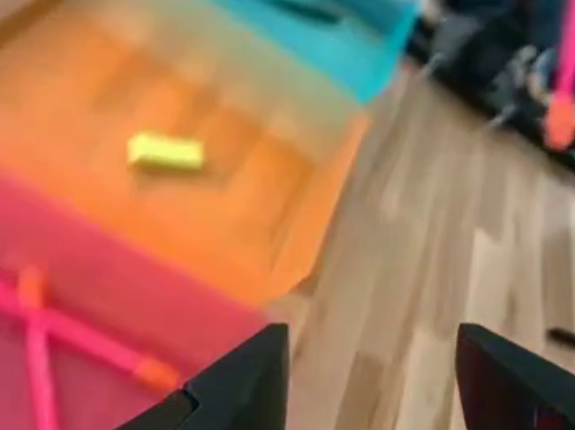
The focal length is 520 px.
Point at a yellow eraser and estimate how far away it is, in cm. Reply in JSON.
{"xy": [154, 150], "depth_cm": 36.3}
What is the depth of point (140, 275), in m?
0.272
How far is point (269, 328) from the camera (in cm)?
10.2
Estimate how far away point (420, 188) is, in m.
0.502
